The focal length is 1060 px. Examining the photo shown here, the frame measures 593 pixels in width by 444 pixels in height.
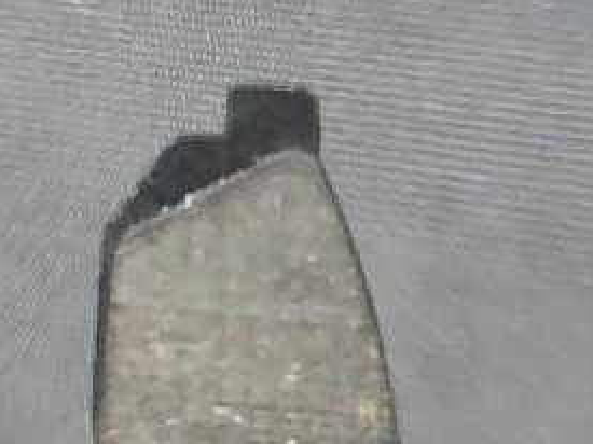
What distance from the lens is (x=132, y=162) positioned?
10.06 inches

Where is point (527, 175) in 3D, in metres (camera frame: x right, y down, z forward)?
(0.052, -0.010, 0.245)

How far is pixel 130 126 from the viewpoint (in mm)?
258

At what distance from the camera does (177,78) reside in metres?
0.260

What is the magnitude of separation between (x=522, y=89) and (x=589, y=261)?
0.141 ft

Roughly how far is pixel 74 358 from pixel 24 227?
0.035m

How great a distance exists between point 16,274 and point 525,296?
0.385 ft

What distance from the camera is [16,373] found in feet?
0.802

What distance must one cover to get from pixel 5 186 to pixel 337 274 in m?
0.159

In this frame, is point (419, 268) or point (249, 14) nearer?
point (419, 268)

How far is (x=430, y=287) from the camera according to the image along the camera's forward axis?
9.45 inches

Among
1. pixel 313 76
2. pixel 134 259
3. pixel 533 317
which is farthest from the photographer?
pixel 313 76

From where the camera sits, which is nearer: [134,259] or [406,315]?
[134,259]

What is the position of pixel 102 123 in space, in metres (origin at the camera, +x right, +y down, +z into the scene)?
(-0.047, -0.024, 0.259)

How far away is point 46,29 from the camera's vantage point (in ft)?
0.878

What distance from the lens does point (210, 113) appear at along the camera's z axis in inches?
10.12

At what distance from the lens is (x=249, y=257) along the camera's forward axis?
4.58 inches

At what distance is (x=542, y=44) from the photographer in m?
0.253

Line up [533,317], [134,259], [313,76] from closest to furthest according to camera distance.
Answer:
[134,259] → [533,317] → [313,76]

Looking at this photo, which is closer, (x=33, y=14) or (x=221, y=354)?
(x=221, y=354)

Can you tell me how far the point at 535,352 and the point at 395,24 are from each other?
0.275 feet

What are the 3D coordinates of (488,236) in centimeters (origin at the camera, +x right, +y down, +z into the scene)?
(4.3, 0.3, 24.2)
